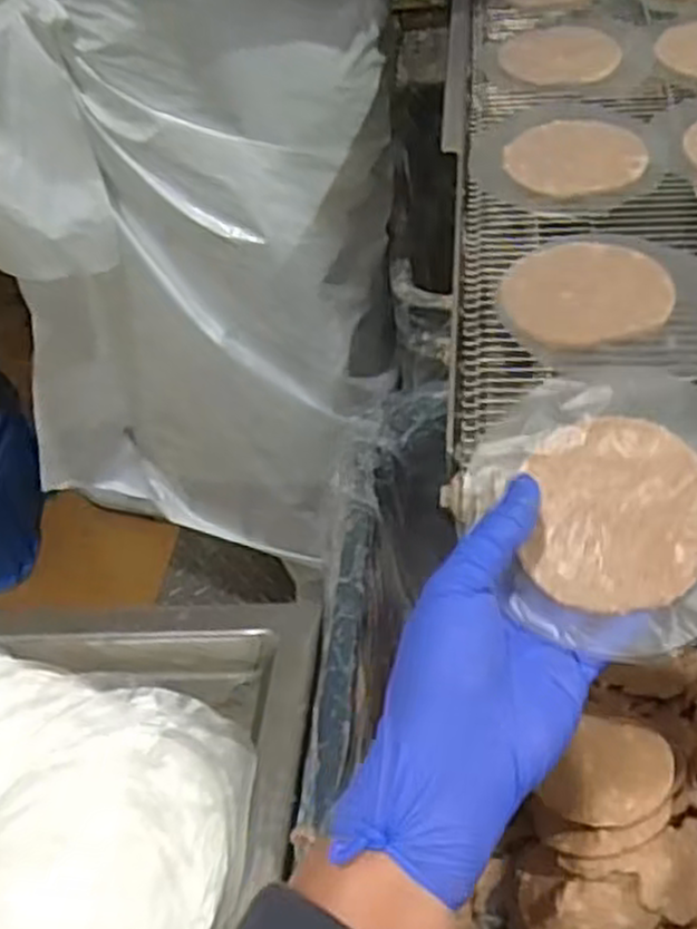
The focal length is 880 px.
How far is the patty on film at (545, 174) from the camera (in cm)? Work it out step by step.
Endpoints: (469, 158), (667, 158)
Actual span ≈ 12.3 cm
Span in the image = 667 - 469 = 198 px
Depth = focal length × actual span / span in the image = 880 × 12.3 / 198 = 54.7 cm
